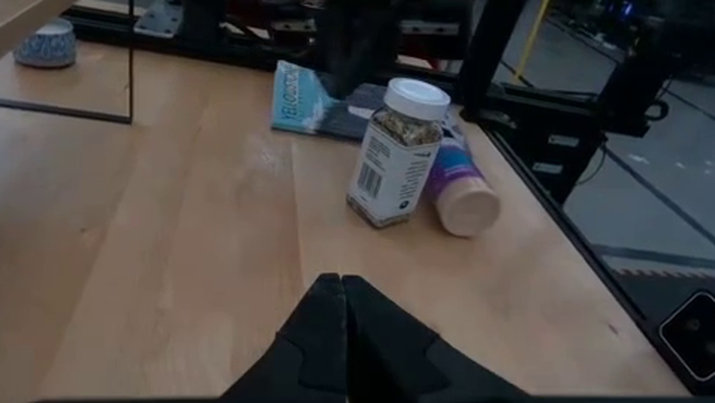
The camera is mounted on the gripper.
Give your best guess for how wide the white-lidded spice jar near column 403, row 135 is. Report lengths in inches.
about 2.1 in
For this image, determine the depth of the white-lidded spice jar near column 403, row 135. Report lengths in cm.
about 34.1 cm
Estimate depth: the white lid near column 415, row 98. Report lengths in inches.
about 13.0 in
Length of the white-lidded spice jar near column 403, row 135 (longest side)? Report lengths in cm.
about 11.3 cm
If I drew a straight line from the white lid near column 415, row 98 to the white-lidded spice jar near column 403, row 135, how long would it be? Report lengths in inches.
about 1.1 in
